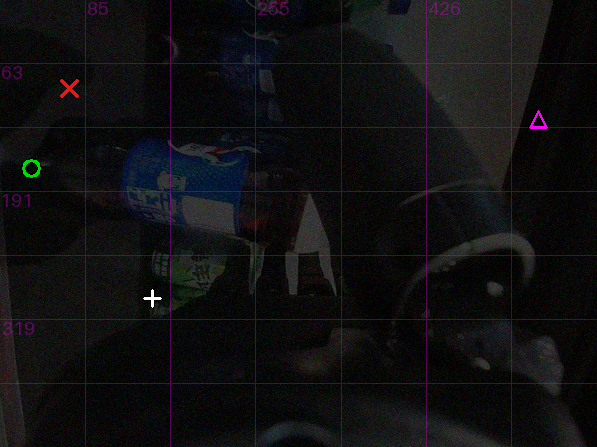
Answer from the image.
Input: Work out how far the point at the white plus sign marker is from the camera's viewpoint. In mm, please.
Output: 331
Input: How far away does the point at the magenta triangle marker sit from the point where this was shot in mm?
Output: 315
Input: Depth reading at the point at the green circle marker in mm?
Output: 173
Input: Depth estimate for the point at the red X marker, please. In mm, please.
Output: 189
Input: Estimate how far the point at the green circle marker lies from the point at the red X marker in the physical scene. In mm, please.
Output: 61
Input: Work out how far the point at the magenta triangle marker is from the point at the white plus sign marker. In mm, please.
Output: 489
